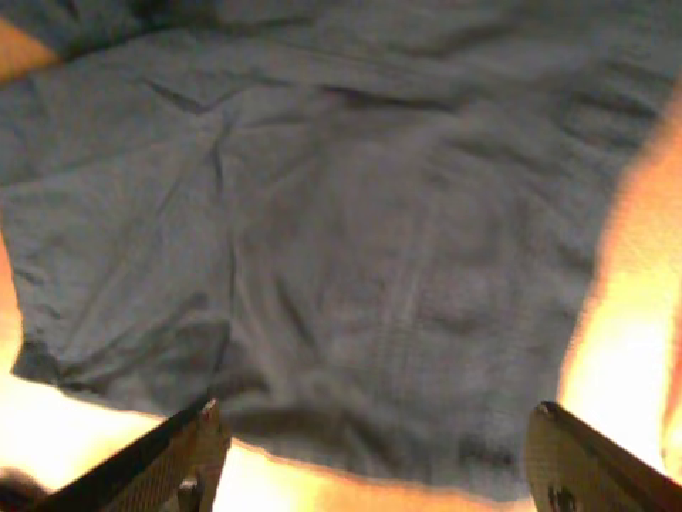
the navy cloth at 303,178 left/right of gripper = left
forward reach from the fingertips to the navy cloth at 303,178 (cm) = 23
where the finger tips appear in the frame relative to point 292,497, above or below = above
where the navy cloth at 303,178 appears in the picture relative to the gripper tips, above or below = above
